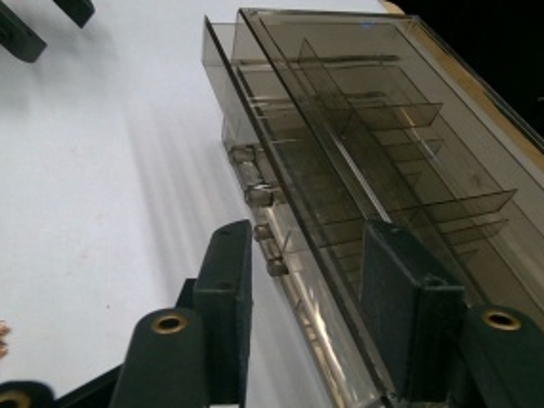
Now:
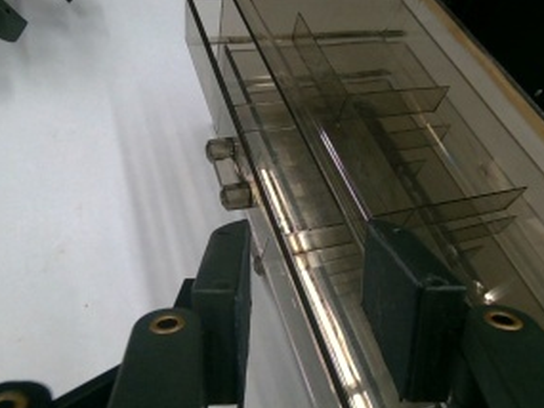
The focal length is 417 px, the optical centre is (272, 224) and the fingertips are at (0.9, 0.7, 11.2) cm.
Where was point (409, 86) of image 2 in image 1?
[405, 103]
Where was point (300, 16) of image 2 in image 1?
[306, 41]
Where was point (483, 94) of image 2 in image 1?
[475, 109]
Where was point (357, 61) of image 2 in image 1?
[358, 83]
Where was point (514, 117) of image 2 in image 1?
[501, 132]
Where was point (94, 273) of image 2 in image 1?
[114, 277]
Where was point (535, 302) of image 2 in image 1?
[528, 298]
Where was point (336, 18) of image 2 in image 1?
[338, 43]
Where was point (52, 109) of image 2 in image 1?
[69, 126]
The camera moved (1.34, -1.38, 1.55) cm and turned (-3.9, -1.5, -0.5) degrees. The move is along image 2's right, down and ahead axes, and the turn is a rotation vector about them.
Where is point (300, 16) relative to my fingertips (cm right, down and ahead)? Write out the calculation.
Match in image 1: (306, 41)
Lens distortion: small
With the camera's turn undone = (306, 41) rotated by (3.9, 1.5, 0.5) degrees = (320, 6)
Disparity in x = 320 − 300 = 20 px
Pixels from centre = 320 − 272 = 48 px
Depth = (focal length × move right − pixels from centre × move ahead) / disparity = (417 × 1.34 − 48 × 1.55) / 20 = (558.78 − 74.4) / 20 = 484.38 / 20 = 24.2 cm
Right of the camera = (x − centre x) × depth / focal length = (300 − 272) × 24.2 / 417 = 1.6 cm
Down from the camera = (y − centre y) × depth / focal length = (16 − 224) × 24.2 / 417 = -12.1 cm
From the fingertips = (right, down, depth) − fingertips = (1.6, -12.1, 24.2) − (0.9, 0.7, 11.2) = (0.7, -12.8, 13.0) cm
Would the fingertips close on that exact spot? no
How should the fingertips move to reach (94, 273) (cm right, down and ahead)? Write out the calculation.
Match in image 1: (114, 277)
Lens distortion: small
With the camera's turn undone = (114, 277) rotated by (3.9, 1.5, 0.5) degrees = (127, 247)
Disparity in x = 127 − 94 = 33 px
Pixels from centre = 127 − 272 = -145 px
Depth = (focal length × move right − pixels from centre × move ahead) / disparity = (417 × 1.34 − (-145) × 1.55) / 33 = (558.78 − (-224.75)) / 33 = 783.53 / 33 = 23.7 cm
Right of the camera = (x − centre x) × depth / focal length = (94 − 272) × 23.7 / 417 = -10.1 cm
Down from the camera = (y − centre y) × depth / focal length = (273 − 224) × 23.7 / 417 = 2.8 cm
From the fingertips = (right, down, depth) − fingertips = (-10.1, 2.8, 23.7) − (0.9, 0.7, 11.2) = (-11.0, 2.1, 12.5) cm
Would the fingertips close on that exact spot? no
